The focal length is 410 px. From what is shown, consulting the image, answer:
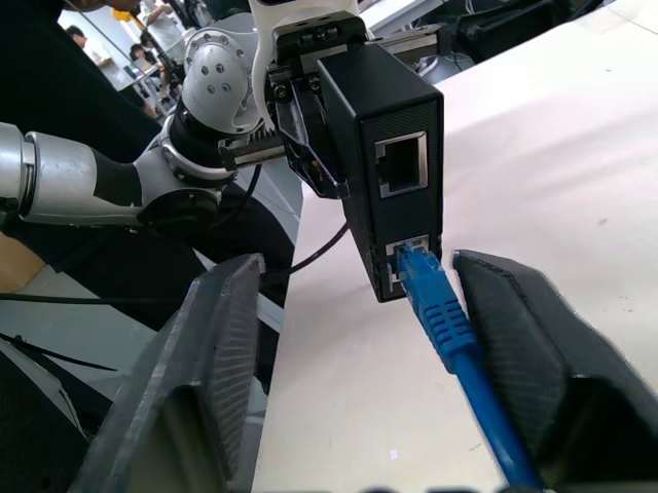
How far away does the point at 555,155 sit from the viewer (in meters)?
0.310

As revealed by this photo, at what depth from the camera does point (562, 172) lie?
0.294 metres

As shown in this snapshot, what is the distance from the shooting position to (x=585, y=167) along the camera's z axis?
0.285 meters

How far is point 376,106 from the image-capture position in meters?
0.095

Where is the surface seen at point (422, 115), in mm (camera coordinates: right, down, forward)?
(23, -31, 96)

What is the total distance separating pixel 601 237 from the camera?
239mm

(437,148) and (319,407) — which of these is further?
(319,407)

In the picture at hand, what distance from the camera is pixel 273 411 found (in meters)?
0.277

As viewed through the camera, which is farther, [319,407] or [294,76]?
[319,407]

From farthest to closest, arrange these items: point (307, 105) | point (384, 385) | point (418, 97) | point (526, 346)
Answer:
point (384, 385)
point (307, 105)
point (418, 97)
point (526, 346)

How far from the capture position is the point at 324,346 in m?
0.295

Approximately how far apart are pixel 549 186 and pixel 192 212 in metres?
0.268

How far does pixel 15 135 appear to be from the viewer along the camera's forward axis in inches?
10.27

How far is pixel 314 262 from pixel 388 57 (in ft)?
0.837

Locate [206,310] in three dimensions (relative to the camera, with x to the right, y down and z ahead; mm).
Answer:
(-21, 11, 71)

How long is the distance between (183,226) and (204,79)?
12.5 cm

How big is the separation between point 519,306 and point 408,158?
49 millimetres

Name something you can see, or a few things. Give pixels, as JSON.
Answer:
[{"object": "blue cable", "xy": [443, 318]}]
